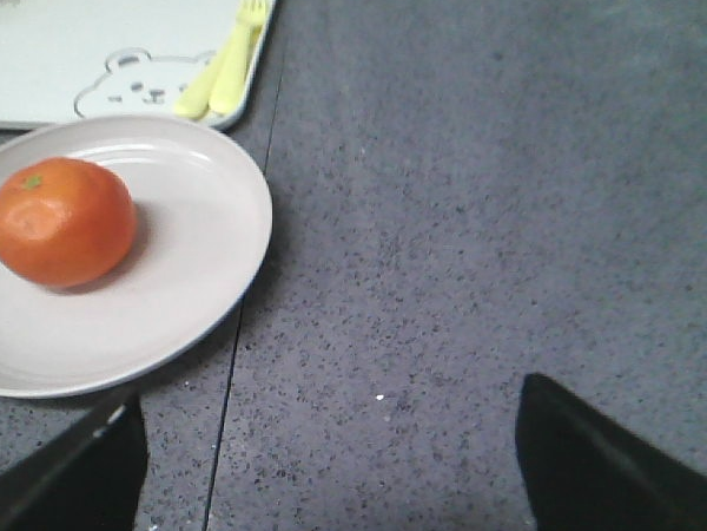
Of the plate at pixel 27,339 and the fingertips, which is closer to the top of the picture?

The plate at pixel 27,339.

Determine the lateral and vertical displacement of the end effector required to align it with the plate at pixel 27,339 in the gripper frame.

6.2in to the left, then 2.8in down.

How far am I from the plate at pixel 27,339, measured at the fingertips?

About 9.5in.

